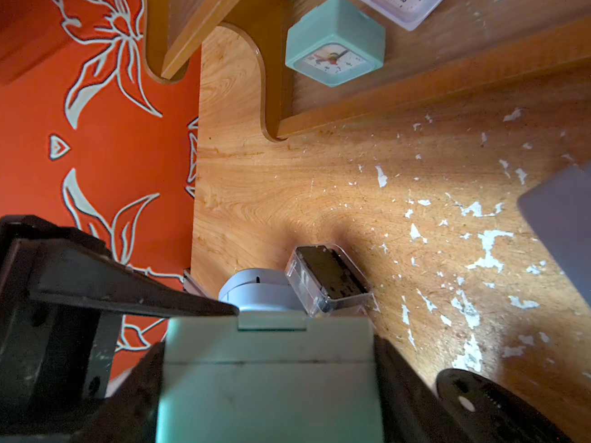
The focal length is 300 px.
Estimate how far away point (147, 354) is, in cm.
8.7
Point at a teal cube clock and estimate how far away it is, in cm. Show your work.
Position in the image: (336, 40)
Endpoints: (299, 20), (369, 72)
Size in pixels = √((369 − 299)² + (72 − 20)²) = 87 px
Physical size ≈ 6.9 cm
Distance from the camera = focal length × physical size ÷ size in pixels = 300 × 6.9 ÷ 87 = 23.8 cm
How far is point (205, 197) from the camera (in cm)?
62.4
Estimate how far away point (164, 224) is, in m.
0.694
